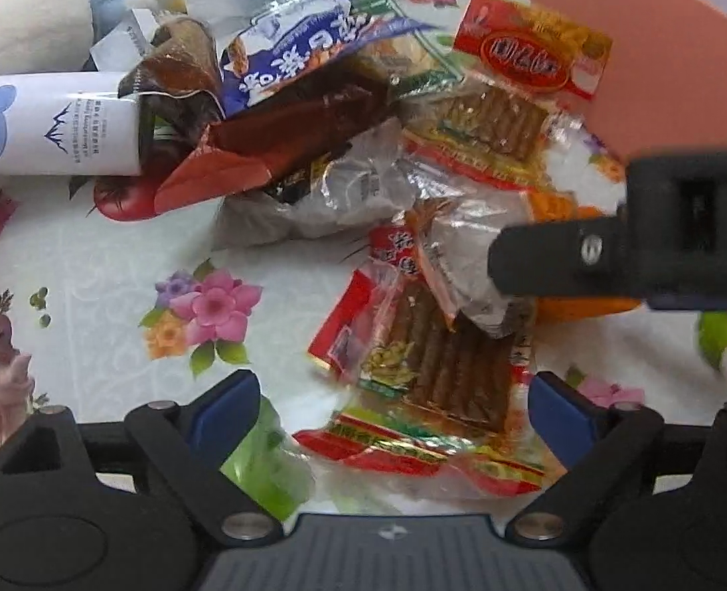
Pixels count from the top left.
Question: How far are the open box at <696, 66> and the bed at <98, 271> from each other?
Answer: 31.2 cm.

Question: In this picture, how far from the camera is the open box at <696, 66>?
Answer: 18.1 cm.

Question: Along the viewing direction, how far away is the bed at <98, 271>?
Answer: 22.5 cm.

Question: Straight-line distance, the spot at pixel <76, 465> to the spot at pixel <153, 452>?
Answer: 1.5 cm.

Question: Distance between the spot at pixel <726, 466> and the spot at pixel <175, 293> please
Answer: 21.5 cm.

